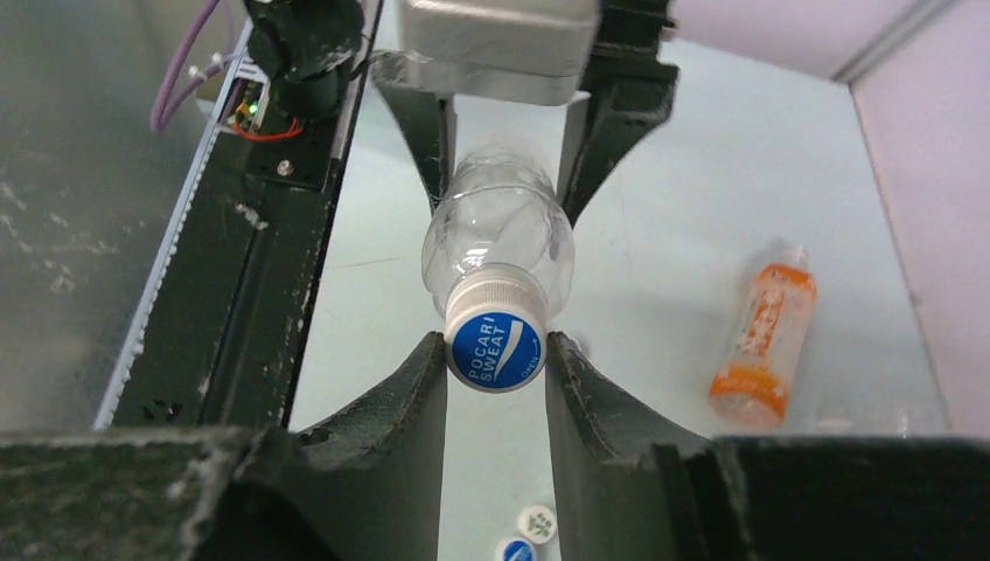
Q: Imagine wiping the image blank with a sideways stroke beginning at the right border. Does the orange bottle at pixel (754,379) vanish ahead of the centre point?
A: yes
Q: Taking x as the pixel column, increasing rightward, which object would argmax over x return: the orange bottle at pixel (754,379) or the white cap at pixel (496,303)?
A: the orange bottle
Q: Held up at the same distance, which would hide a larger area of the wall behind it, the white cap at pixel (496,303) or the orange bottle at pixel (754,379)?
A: the orange bottle
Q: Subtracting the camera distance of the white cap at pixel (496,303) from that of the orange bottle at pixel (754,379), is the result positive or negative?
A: positive
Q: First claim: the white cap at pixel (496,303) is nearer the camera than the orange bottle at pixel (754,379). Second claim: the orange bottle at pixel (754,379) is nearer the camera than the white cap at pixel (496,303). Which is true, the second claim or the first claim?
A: the first claim
